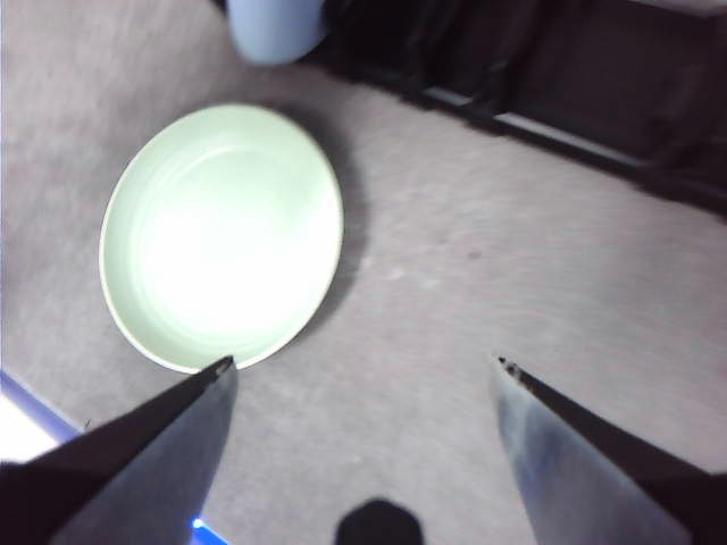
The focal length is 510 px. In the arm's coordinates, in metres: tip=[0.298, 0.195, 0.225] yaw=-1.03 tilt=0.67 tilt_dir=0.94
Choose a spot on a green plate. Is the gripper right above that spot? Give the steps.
Green plate: at (223, 232)
Where the gripper would land: (464, 385)
Gap right in the image ≈ -0.182 m
Gap up in the image ≈ 0.114 m
Image right, in the arm's axes = (cos(yaw), sin(yaw)) = (cos(-1.03), sin(-1.03)) = (0.515, -0.857)
Image up, in the arm's axes = (-sin(yaw), cos(yaw)) = (0.857, 0.515)
Move = gap right × image right + gap up × image up = -0.182 × (0.515, -0.857) + 0.114 × (0.857, 0.515) = (0.004, 0.215) m
Goal = tip + move = (0.298, 0.195) + (0.004, 0.215) = (0.302, 0.410) m
Length of the move = √(0.004² + 0.215²) = 0.215 m
Lined up (within 0.02 m)? 0.215 ≥ 0.02, so no
